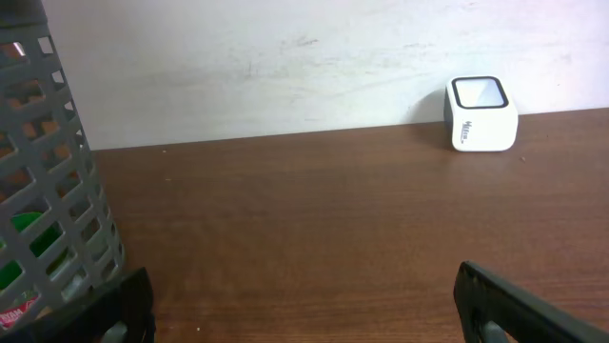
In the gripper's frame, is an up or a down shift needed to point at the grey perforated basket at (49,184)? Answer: Down
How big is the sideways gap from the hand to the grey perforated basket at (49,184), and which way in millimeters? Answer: Left 188 mm
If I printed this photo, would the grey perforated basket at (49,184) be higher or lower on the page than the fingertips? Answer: Higher
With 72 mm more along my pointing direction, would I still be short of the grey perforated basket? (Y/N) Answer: Y
